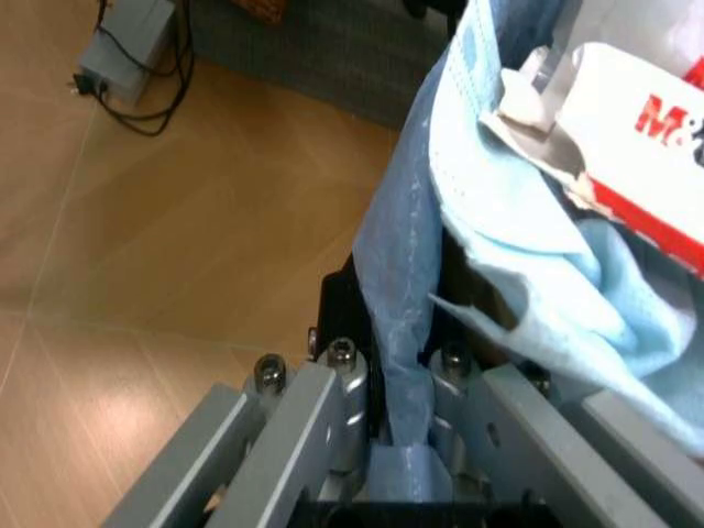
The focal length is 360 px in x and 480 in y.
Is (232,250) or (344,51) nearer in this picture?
(232,250)

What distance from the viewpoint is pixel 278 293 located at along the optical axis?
35.49 inches

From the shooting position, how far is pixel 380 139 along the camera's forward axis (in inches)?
44.50

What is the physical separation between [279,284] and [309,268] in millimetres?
84

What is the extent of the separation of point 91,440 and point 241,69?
0.793m

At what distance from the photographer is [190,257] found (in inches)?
33.93

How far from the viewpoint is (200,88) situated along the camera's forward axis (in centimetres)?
99.6

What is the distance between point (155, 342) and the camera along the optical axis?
2.588 ft

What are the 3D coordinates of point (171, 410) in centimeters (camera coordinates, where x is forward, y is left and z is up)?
(76.0, 38.2, -23.4)

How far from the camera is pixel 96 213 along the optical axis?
826 mm

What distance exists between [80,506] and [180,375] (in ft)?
0.789

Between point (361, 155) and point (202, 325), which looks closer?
point (202, 325)

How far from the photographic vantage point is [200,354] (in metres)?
0.810

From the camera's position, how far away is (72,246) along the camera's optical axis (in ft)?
2.596

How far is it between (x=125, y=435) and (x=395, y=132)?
94.2cm

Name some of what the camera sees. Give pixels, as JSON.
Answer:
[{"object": "blue bag", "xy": [402, 330]}]

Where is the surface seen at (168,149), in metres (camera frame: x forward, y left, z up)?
(0.920, 0.467, 0.225)
